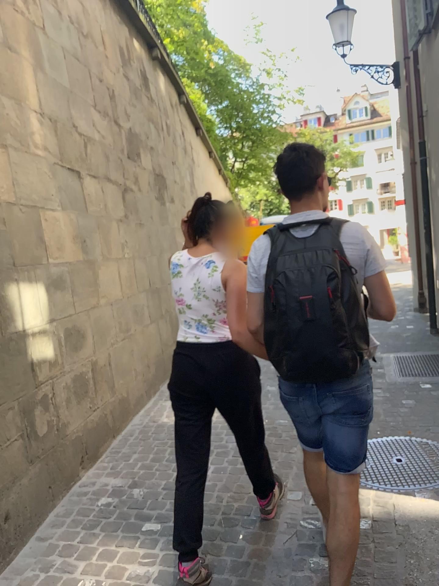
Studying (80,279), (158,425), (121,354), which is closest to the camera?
(80,279)

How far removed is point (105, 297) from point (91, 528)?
1835 mm

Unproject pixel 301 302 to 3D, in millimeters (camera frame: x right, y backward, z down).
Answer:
(257, -1555, 34)

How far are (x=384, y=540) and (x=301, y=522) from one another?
16.3 inches

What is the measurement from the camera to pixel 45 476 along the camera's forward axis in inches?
109

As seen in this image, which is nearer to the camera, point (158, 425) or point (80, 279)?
point (80, 279)

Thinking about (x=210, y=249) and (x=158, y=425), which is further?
(x=158, y=425)

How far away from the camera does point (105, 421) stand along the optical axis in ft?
12.0

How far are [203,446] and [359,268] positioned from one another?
3.37ft

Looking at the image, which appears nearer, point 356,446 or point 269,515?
point 356,446

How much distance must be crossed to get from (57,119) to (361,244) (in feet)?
8.55

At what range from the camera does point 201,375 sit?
207cm

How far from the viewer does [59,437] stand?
2.95 m

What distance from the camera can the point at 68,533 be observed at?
253cm

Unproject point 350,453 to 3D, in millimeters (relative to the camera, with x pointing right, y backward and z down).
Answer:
(460, -1747, 574)

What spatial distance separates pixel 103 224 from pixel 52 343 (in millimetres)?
1377

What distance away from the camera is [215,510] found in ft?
8.67

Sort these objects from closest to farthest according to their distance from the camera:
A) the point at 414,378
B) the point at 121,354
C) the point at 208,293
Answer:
the point at 208,293
the point at 121,354
the point at 414,378

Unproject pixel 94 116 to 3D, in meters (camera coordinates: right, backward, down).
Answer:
(-1.09, -4.23, -1.50)

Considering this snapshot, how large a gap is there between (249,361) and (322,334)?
621mm

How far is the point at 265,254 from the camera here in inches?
68.9

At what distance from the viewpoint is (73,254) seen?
3408mm

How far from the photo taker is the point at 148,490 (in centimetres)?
290
